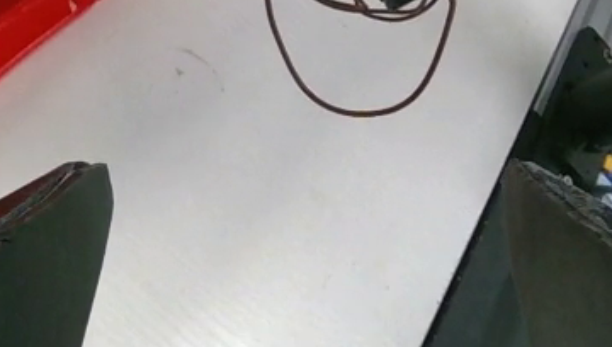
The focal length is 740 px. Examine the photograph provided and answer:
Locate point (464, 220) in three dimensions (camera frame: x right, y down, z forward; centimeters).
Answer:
(11.6, 3.4, 54.8)

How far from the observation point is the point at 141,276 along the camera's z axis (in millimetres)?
403

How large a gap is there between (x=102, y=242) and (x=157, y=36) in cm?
31.7

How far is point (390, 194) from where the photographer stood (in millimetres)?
514

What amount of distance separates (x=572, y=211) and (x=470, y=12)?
53.0cm

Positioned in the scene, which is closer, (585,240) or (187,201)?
(585,240)

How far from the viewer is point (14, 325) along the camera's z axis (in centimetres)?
10.7

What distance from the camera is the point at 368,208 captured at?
1.643ft

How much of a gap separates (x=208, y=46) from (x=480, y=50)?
255mm

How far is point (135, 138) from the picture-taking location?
0.420m

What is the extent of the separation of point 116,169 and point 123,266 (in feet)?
0.174

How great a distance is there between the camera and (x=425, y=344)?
50.6cm

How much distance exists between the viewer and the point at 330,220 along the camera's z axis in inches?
18.98

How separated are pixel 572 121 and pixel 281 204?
0.309 m

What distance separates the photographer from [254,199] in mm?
454

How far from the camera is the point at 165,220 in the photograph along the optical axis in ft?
1.373

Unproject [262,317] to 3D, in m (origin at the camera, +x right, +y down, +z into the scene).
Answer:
(-0.025, 0.082, 0.438)

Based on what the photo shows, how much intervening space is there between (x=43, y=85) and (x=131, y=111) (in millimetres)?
51

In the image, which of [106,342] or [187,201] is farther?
[187,201]

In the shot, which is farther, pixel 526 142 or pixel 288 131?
pixel 526 142

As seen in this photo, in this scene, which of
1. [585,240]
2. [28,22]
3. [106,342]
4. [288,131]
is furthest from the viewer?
[288,131]

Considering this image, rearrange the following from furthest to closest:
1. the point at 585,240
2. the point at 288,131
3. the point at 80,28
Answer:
the point at 288,131, the point at 80,28, the point at 585,240

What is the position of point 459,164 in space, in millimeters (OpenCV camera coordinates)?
(116, -7, 562)
